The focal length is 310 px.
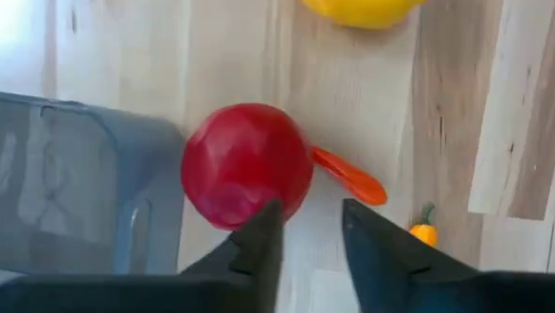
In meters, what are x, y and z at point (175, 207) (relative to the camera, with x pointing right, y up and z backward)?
(-0.061, -0.031, -0.187)

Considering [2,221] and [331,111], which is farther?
[2,221]

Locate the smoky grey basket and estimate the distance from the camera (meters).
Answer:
(59, 187), 0.211 meters

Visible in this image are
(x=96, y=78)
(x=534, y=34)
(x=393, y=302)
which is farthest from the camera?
(x=96, y=78)

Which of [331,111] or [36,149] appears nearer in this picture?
[331,111]

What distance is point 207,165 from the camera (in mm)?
138

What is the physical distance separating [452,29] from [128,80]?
19.7 centimetres

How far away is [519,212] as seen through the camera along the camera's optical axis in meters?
0.175

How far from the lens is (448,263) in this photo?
62mm

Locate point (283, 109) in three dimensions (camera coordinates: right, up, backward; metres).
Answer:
(0.004, 0.028, -0.187)

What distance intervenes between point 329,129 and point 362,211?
0.322 feet

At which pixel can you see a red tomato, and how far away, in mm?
[243,163], 135 mm

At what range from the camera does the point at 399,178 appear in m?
0.182

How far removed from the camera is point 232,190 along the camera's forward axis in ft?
0.449

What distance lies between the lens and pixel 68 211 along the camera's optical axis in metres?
0.212

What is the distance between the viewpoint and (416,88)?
0.176m

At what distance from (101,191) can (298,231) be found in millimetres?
134

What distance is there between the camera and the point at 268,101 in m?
0.188

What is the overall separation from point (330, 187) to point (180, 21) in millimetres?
137
